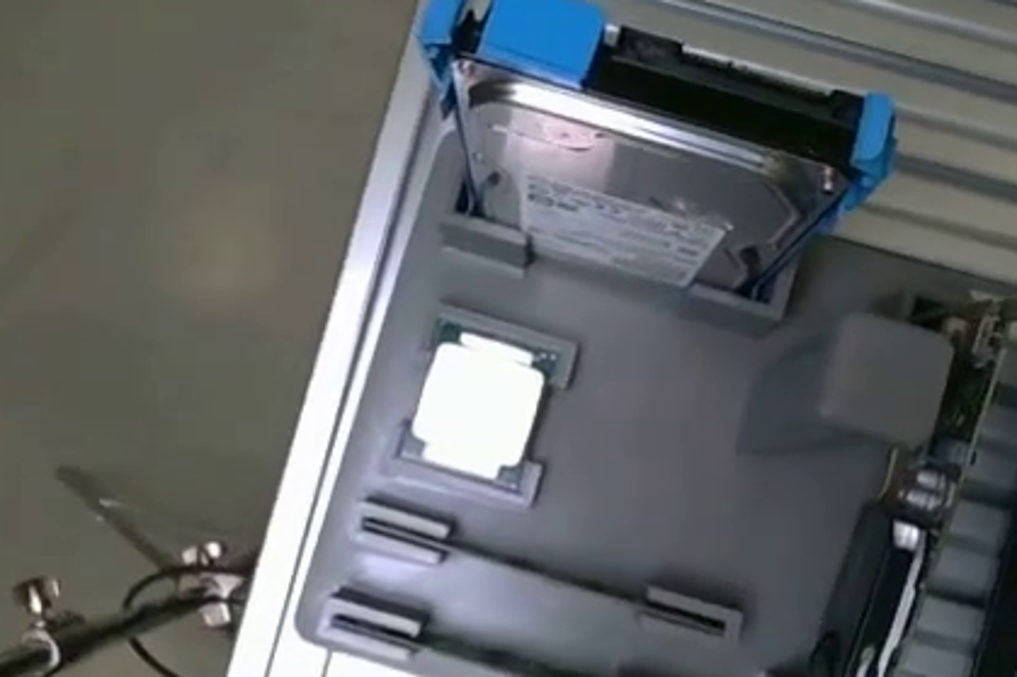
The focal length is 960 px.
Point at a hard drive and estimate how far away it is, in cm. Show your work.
Location: (656, 163)
Endpoints: (444, 89), (839, 217)
Span in pixels = √((839 − 444)² + (217 − 89)²) = 415 px
True span ≈ 10.7 cm
Depth = focal length × true span / span in pixels = 960 × 10.7 / 415 = 24.8 cm
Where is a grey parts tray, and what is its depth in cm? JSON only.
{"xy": [625, 578], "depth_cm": 36.3}
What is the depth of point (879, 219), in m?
0.381
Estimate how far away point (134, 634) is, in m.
0.661
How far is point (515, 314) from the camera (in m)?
0.370
